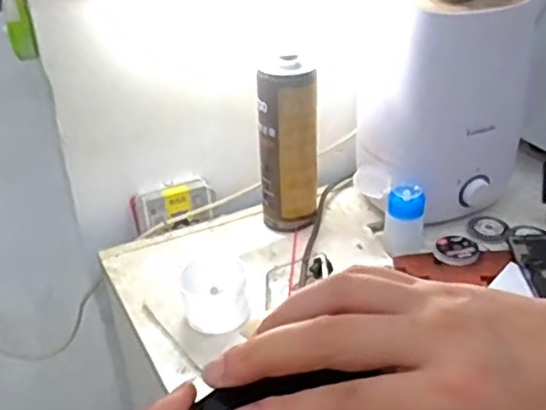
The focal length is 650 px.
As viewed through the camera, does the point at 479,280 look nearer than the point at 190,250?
Yes

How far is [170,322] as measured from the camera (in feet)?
2.06

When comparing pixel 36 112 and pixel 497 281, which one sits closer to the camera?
pixel 497 281

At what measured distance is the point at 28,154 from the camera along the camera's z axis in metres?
0.84

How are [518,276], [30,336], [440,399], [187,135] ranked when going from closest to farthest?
[440,399] → [518,276] → [187,135] → [30,336]

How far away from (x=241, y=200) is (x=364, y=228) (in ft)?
0.50

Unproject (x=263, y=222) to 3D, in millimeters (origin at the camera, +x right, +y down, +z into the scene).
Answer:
(-11, 21, 774)

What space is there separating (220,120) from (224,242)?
5.50 inches

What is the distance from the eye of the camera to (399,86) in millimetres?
650

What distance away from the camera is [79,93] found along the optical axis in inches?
26.84

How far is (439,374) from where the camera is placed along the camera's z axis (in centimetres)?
24.2

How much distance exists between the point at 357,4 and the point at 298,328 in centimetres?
54.7

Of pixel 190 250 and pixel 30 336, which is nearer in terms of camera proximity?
pixel 190 250

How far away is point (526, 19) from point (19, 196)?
0.65m

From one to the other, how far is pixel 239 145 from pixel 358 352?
1.736 ft

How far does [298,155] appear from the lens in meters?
0.70

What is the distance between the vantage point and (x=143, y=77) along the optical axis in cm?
67.6

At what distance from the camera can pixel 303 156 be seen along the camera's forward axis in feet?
2.32

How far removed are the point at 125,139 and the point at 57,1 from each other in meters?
0.16

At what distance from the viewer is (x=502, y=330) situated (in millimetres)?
259

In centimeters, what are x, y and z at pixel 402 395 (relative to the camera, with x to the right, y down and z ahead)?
(4.9, 7.1, 24.0)

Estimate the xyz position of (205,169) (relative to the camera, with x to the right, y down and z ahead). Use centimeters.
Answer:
(-7.9, -4.1, 77.4)

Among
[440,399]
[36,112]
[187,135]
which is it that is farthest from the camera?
[36,112]
